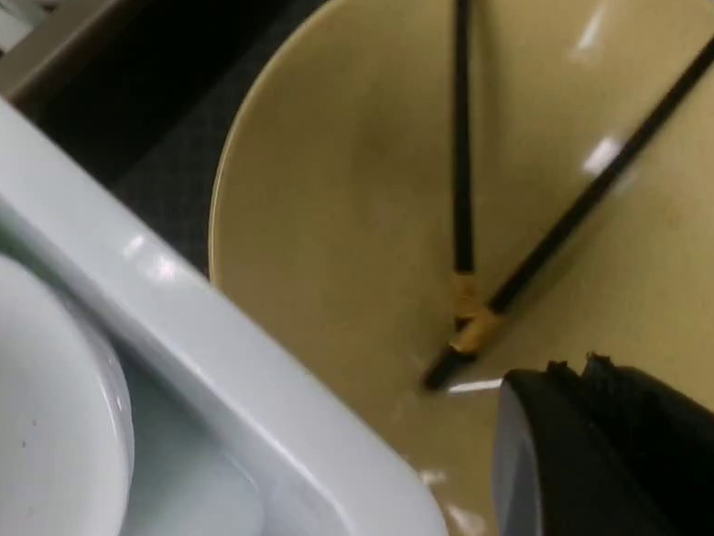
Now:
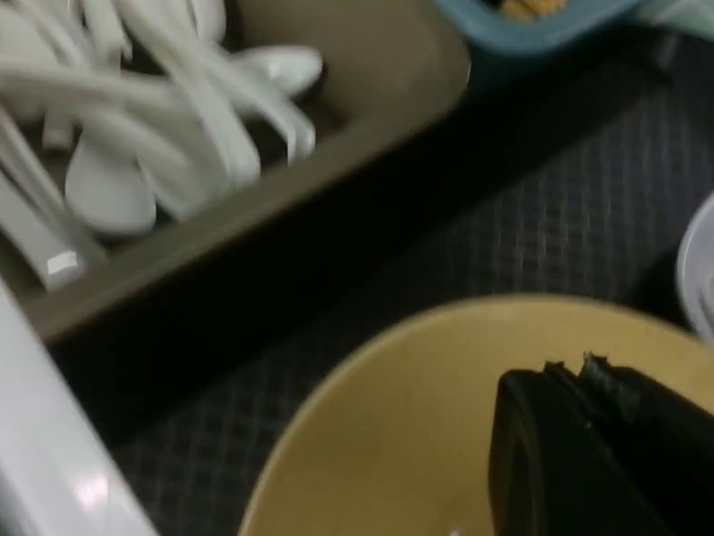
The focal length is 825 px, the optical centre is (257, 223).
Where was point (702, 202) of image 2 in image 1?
out of view
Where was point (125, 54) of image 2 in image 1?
out of view
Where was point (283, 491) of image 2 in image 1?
[249, 169]
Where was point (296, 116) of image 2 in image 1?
out of view
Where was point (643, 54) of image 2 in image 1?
out of view
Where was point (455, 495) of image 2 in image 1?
[411, 145]
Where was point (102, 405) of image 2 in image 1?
[101, 152]
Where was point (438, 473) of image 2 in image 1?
[391, 129]
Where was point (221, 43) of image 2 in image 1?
out of view
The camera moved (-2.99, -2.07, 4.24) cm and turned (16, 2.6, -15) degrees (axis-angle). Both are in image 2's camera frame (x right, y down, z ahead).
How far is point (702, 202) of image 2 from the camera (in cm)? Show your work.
Match in image 1: out of view, so can't triangulate
Depth by eye ≈ 43.7 cm
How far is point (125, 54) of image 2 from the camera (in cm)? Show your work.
Match in image 1: out of view, so can't triangulate
Depth by eye ≈ 40.1 cm
